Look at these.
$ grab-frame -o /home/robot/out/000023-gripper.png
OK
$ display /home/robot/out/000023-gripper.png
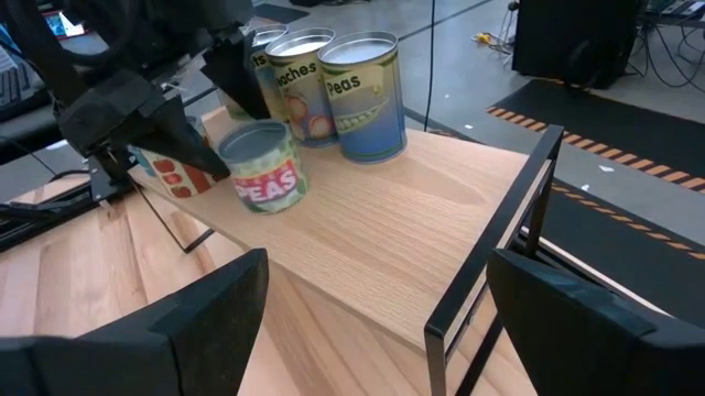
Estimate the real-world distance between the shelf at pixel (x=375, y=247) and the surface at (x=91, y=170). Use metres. 0.69 m
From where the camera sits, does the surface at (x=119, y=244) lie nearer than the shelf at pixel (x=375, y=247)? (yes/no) No
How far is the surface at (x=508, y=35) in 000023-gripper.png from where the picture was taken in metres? 2.94 m
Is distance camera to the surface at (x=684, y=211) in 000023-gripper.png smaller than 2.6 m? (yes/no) Yes
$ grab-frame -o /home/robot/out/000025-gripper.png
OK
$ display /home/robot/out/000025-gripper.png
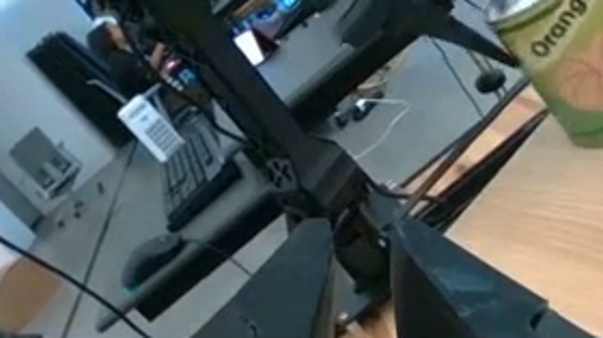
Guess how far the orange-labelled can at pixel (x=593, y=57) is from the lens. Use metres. 0.40 m
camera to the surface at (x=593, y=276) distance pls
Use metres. 0.34 m
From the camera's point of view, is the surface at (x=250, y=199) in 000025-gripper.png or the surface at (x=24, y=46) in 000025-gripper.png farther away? The surface at (x=24, y=46) in 000025-gripper.png
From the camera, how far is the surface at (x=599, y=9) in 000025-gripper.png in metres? 0.39 m
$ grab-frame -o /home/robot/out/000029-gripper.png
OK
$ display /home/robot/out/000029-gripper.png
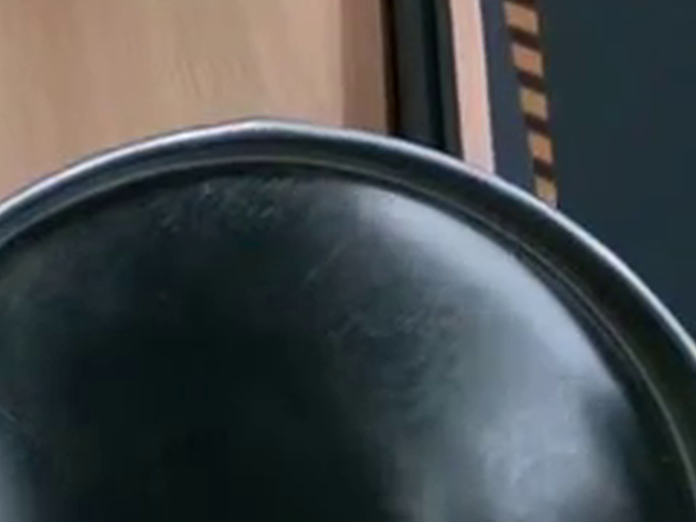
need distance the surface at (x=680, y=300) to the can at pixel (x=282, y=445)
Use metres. 1.32 m
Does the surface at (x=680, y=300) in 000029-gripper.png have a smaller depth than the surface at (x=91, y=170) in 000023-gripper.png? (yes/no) No
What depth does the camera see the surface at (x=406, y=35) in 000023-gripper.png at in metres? 3.39 m
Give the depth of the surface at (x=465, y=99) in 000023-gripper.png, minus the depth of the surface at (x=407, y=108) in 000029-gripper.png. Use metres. 1.99 m
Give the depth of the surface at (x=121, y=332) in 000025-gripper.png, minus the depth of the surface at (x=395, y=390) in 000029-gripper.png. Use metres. 0.97 m
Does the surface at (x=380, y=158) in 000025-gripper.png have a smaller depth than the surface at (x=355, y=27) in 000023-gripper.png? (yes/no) Yes
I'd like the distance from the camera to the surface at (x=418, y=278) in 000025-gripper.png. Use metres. 0.09 m
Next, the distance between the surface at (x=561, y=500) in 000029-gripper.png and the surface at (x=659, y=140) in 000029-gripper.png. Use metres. 1.36 m
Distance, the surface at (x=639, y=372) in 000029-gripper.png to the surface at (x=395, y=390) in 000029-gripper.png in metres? 0.02 m
